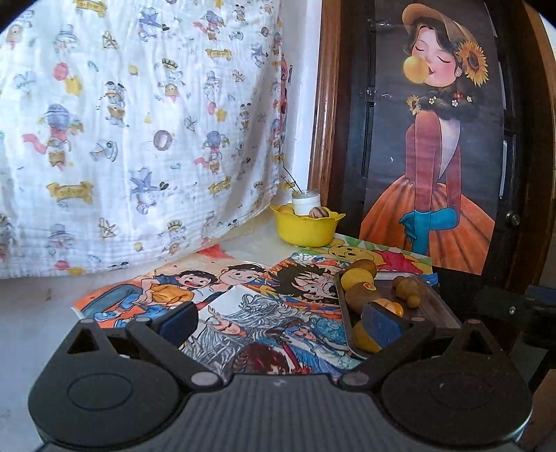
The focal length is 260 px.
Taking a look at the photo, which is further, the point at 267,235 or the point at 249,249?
the point at 267,235

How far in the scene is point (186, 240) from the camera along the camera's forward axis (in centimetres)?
47.3

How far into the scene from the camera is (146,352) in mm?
70

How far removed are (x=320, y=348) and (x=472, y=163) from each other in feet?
3.246

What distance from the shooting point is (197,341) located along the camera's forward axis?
0.945 feet

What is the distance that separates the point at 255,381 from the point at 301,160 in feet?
2.905

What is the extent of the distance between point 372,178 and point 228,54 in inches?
29.62

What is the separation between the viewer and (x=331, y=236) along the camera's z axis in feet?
2.462

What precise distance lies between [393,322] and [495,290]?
3.922ft

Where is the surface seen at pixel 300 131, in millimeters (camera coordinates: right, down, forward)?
(70, -388, 856)

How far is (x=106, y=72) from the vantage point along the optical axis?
24.6cm

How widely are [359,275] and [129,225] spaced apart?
0.403 meters

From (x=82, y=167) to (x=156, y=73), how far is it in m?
0.196

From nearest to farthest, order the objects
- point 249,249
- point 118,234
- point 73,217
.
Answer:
point 73,217
point 118,234
point 249,249

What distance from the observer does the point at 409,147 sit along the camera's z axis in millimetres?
899

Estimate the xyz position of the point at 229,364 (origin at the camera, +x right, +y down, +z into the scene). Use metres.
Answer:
(-0.056, 0.134, 0.254)

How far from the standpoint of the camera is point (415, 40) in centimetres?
75.0

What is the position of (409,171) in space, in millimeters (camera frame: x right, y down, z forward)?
(522, -282, 922)

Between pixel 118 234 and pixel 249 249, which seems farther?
pixel 249 249

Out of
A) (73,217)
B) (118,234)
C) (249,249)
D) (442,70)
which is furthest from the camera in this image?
(442,70)

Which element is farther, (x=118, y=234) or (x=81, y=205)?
(x=118, y=234)

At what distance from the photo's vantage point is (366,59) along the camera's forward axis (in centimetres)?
87.1

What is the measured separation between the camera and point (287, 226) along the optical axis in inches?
28.21
